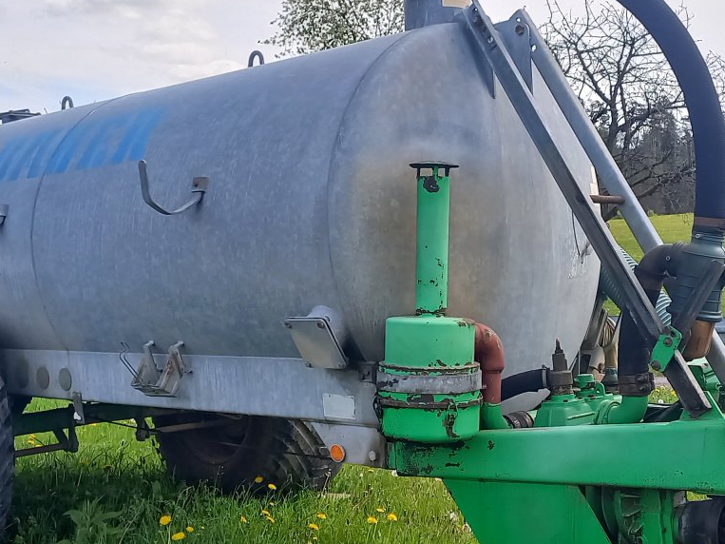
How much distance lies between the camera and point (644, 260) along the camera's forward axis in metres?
3.02

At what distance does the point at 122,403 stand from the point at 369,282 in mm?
1429

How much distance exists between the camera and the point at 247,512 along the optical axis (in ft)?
16.3

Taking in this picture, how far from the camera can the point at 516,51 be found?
3.39 m

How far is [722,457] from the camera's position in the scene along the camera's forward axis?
2603mm

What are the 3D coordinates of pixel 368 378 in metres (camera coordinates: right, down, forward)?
(0.02, 0.32, 3.14)

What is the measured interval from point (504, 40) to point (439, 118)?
1.48ft

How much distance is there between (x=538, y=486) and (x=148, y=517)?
7.86 ft

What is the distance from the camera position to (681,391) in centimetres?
281

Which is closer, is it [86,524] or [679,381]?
[679,381]

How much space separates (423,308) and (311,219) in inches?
18.5

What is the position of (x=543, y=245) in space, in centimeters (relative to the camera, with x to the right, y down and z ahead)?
(61, -9, 343)

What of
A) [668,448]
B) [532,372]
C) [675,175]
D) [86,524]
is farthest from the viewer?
[675,175]

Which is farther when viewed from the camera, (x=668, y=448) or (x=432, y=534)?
(x=432, y=534)

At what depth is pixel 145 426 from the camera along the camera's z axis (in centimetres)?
492

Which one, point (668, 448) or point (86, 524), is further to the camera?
point (86, 524)

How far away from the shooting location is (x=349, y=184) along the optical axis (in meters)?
3.07

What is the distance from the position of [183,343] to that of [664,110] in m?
8.63

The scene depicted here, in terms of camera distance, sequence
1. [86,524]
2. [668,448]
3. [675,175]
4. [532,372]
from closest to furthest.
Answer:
[668,448], [532,372], [86,524], [675,175]

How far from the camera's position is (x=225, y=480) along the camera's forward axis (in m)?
5.49

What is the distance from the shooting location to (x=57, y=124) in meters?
4.63

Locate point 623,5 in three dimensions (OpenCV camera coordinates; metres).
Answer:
(0.78, -0.80, 3.07)

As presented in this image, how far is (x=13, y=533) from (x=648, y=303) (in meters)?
3.14
